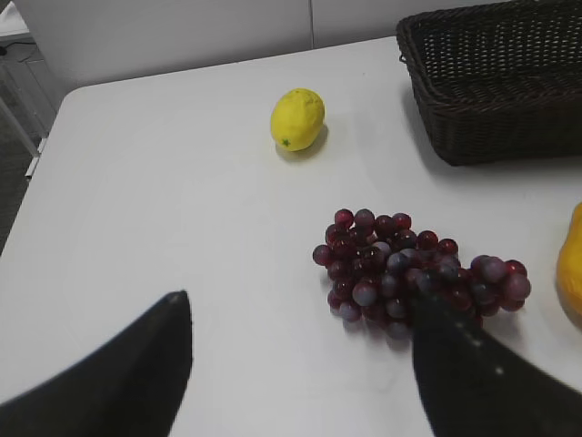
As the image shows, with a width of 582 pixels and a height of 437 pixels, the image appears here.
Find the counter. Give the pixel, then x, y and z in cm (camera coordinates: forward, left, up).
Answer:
(163, 200), at (49.7, 14.5, 0.6)

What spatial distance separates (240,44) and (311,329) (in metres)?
0.470

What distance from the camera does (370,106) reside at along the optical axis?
1.862ft

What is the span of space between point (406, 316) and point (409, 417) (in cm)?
6.9

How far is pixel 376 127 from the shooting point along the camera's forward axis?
0.540 metres

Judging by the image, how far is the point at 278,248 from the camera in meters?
0.433

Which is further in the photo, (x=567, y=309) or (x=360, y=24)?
(x=360, y=24)

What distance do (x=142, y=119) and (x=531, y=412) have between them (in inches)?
23.87

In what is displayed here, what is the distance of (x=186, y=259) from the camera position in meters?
0.438

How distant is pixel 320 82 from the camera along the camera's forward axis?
0.616 meters

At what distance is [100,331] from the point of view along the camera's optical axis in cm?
39.4

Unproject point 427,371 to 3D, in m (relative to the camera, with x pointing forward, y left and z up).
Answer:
(0.108, -0.032, -0.040)

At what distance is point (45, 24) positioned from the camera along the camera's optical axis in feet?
2.036

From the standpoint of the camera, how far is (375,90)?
589mm

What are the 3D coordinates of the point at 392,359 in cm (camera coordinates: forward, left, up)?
(34.8, -7.6, -11.9)

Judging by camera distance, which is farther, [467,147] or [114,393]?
[467,147]

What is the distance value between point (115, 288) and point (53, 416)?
0.387 metres
